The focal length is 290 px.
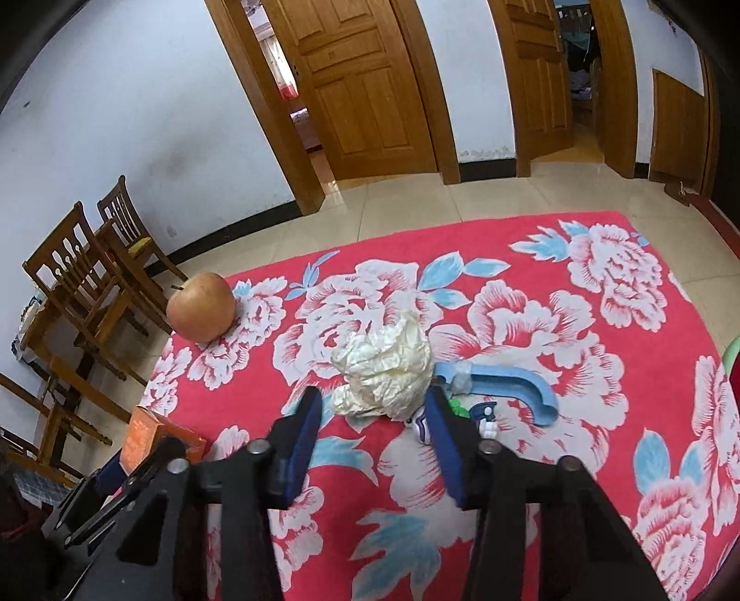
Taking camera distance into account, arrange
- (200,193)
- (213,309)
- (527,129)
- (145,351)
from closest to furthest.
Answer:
(213,309) → (527,129) → (145,351) → (200,193)

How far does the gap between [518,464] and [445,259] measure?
19.1 cm

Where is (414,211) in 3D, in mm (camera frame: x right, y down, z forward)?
(221, -555, 1353)

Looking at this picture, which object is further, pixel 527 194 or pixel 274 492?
pixel 527 194

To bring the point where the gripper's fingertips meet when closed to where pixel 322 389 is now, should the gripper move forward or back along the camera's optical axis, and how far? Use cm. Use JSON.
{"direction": "forward", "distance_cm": 5.4}

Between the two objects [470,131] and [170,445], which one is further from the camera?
[470,131]

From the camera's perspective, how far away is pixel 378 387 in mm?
115

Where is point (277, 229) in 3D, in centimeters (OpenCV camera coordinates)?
(-59.7, -58.5, 168.2)

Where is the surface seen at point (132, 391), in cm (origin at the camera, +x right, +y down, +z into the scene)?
(-137.9, 40.7, 117.9)

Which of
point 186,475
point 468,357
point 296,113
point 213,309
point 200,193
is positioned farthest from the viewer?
point 296,113

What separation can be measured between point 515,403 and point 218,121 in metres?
1.83

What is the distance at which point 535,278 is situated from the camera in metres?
0.19

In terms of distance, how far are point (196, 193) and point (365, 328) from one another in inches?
77.23

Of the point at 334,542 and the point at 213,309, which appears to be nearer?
the point at 334,542

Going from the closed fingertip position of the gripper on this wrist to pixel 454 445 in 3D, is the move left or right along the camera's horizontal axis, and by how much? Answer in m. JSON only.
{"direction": "right", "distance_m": 0.025}

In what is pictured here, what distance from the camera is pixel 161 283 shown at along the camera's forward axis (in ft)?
6.16

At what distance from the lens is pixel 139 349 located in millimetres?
1393

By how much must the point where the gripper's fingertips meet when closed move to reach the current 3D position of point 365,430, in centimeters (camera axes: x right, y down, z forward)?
(-0.4, 2.7, 2.8)

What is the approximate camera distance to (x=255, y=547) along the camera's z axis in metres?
0.04

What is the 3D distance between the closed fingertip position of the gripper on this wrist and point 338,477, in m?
0.06

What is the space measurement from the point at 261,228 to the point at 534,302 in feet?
6.25

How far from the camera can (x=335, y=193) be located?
179.1cm

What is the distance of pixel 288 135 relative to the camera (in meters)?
1.34

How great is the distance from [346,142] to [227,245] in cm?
110.4

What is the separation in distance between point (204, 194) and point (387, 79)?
136.8cm

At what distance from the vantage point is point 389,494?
129 millimetres

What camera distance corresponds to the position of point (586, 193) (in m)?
1.11
